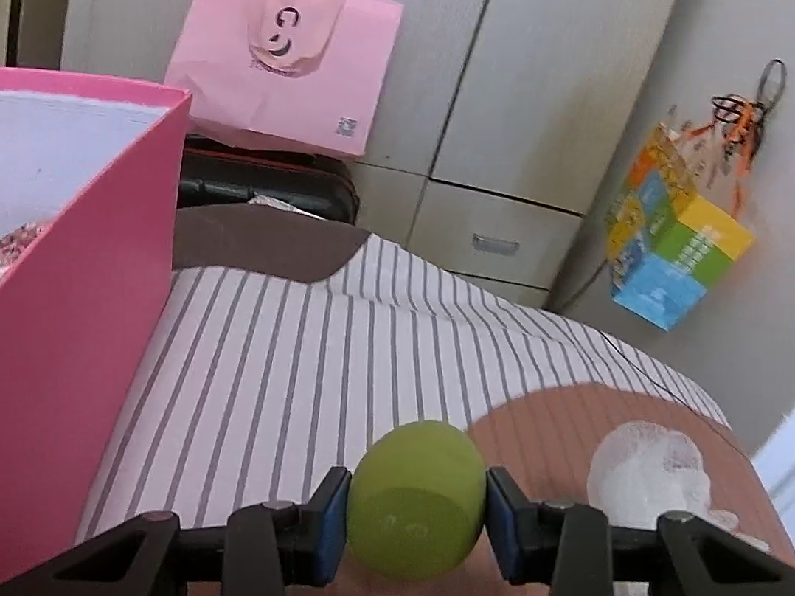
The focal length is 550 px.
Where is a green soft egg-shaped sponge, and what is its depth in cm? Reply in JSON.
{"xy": [415, 501], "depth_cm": 12.5}
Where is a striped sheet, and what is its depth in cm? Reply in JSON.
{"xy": [288, 354], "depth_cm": 26.6}
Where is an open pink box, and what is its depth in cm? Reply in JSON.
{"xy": [38, 369], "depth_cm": 11.5}
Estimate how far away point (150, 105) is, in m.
0.205
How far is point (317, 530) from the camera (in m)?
0.109
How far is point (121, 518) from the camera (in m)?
0.168
